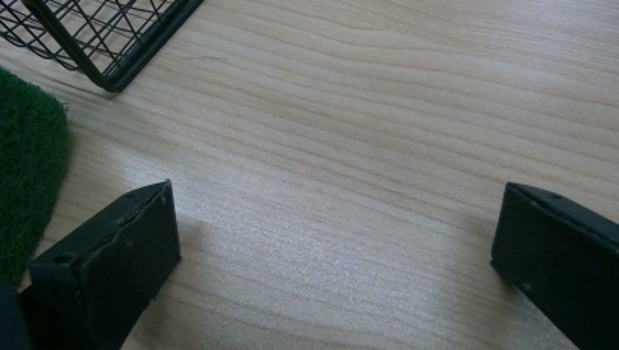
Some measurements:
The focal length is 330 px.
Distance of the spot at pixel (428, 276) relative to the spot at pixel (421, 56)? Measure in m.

0.085 m

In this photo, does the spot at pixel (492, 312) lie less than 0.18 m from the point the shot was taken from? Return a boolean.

true

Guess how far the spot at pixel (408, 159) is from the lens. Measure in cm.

11.1 cm

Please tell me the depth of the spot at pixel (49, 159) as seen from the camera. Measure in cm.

10.1 cm

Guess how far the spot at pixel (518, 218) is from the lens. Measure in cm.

7.5 cm

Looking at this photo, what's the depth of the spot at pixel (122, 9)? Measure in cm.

12.3 cm

